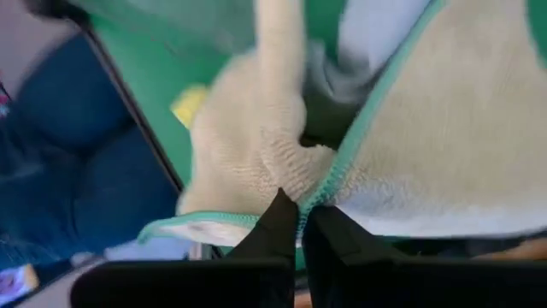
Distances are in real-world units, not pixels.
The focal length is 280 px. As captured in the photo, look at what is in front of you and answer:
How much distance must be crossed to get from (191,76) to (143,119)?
9.7 centimetres

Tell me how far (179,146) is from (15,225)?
426 millimetres

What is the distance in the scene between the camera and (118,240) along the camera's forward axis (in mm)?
568

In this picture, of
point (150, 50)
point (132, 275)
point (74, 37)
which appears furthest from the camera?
point (74, 37)

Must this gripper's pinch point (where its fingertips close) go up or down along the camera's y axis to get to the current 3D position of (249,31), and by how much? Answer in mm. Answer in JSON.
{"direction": "up", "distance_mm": 144}

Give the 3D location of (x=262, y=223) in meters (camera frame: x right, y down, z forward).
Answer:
(-0.003, 0.018, 0.072)

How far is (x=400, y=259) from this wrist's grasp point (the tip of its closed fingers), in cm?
7.0

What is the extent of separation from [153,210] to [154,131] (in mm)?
253

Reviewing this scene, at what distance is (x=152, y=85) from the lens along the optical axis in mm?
347

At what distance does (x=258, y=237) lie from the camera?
65 mm

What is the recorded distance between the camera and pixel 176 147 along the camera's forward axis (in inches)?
14.02

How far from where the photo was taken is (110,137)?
0.565m

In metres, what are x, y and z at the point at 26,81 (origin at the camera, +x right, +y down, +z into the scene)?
(-0.470, -0.140, 0.523)

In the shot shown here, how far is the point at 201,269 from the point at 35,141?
2.273 feet

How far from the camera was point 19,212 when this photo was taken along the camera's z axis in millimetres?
522

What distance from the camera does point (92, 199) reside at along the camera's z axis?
0.554 metres

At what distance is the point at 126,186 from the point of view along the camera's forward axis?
55.5 centimetres

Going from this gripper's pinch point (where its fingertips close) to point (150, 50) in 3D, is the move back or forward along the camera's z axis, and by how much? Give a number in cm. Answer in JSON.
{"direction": "forward", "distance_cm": 22.5}

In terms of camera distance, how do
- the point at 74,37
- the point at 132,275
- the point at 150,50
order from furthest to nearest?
1. the point at 74,37
2. the point at 150,50
3. the point at 132,275

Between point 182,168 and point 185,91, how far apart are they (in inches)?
3.85

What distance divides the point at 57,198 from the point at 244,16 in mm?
524

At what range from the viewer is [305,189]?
3.77 inches

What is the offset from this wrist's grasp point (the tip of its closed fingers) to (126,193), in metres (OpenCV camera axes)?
(-0.306, 0.059, 0.446)

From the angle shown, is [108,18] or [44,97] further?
[44,97]

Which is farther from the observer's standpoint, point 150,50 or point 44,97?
point 44,97

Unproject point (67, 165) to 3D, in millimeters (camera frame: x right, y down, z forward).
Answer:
(-412, 21, 552)

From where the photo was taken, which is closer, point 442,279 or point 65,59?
point 442,279
